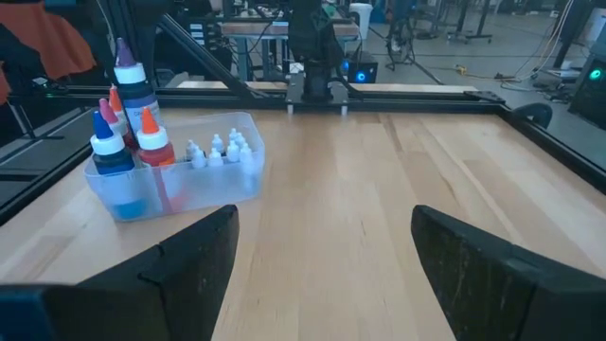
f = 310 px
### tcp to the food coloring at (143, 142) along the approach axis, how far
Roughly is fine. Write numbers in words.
eight inches

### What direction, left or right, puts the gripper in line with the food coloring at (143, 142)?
left

